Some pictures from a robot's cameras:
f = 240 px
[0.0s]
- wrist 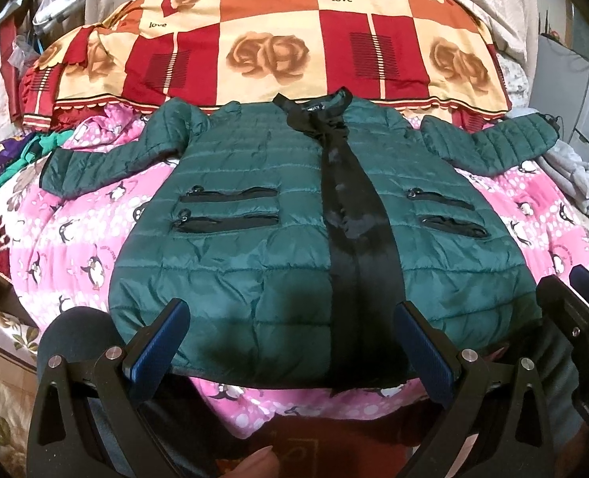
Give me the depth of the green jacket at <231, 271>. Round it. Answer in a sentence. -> From where the picture was taken, the green jacket at <231, 271> is about 20 cm away.
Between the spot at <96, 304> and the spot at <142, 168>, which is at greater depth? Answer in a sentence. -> For the spot at <96, 304> versus the spot at <142, 168>, the deeper object is the spot at <142, 168>.
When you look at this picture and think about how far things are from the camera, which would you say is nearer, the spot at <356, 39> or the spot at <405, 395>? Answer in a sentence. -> Between the spot at <356, 39> and the spot at <405, 395>, the one that comes first in depth is the spot at <405, 395>.
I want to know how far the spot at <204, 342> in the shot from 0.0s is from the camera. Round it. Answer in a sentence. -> Relative to the camera, the spot at <204, 342> in the shot from 0.0s sits at a depth of 17 cm.
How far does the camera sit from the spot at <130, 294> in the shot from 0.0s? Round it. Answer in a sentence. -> The depth of the spot at <130, 294> in the shot from 0.0s is 17 cm.
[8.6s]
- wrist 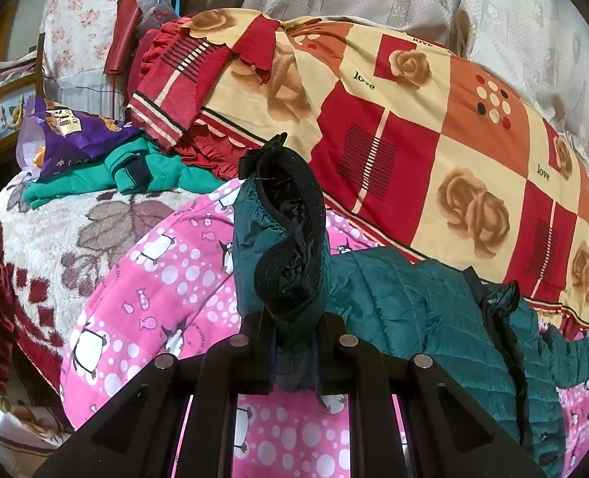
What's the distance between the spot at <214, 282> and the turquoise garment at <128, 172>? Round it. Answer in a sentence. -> In the real scene, the spot at <214, 282> and the turquoise garment at <128, 172> are separated by 19 cm, point to point.
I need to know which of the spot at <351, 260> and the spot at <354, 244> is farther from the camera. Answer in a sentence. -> Between the spot at <351, 260> and the spot at <354, 244>, the object deeper in the scene is the spot at <354, 244>.
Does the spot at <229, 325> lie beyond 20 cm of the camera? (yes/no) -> yes
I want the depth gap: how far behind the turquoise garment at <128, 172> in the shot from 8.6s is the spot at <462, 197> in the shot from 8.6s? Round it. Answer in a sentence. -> Relative to the turquoise garment at <128, 172> in the shot from 8.6s, the spot at <462, 197> in the shot from 8.6s is further back by 16 cm.
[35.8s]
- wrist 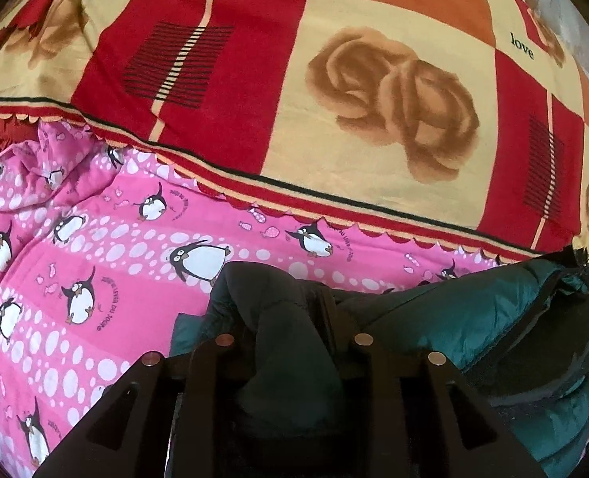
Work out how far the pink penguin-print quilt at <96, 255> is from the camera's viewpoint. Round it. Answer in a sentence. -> Relative to the camera, the pink penguin-print quilt at <96, 255> sits at a depth of 18 cm.
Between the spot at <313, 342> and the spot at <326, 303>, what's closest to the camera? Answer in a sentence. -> Of the spot at <313, 342> and the spot at <326, 303>, the camera is closer to the spot at <313, 342>.
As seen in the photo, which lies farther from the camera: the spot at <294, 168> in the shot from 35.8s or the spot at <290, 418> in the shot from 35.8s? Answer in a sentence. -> Looking at the spot at <294, 168> in the shot from 35.8s and the spot at <290, 418> in the shot from 35.8s, the one further back is the spot at <294, 168> in the shot from 35.8s.
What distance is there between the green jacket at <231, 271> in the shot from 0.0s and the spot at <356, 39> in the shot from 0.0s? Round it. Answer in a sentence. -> The distance separating the green jacket at <231, 271> in the shot from 0.0s and the spot at <356, 39> in the shot from 0.0s is roughly 62 cm.
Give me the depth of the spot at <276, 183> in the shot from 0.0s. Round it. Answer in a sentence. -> The camera sees the spot at <276, 183> in the shot from 0.0s at a depth of 26 cm.
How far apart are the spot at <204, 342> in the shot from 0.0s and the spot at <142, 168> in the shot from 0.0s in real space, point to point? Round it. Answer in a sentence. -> The segment joining the spot at <204, 342> in the shot from 0.0s and the spot at <142, 168> in the shot from 0.0s has a length of 32 cm.
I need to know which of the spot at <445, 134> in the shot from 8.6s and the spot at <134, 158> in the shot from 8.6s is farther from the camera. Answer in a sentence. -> Looking at the spot at <445, 134> in the shot from 8.6s and the spot at <134, 158> in the shot from 8.6s, the one further back is the spot at <445, 134> in the shot from 8.6s.
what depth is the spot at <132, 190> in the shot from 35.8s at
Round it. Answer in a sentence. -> The spot at <132, 190> in the shot from 35.8s appears at a camera distance of 25 cm.
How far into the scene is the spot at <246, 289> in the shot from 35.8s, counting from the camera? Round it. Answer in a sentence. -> The distance from the camera to the spot at <246, 289> in the shot from 35.8s comes out to 11 cm.
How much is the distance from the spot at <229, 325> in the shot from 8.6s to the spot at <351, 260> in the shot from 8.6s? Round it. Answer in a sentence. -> The vector from the spot at <229, 325> in the shot from 8.6s to the spot at <351, 260> in the shot from 8.6s has a length of 18 cm.
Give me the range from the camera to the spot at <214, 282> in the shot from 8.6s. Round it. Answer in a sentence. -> The spot at <214, 282> in the shot from 8.6s has a depth from the camera of 30 cm.
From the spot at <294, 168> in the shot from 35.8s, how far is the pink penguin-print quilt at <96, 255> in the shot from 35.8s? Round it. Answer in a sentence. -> A string stretched from the spot at <294, 168> in the shot from 35.8s to the pink penguin-print quilt at <96, 255> in the shot from 35.8s would measure 22 cm.
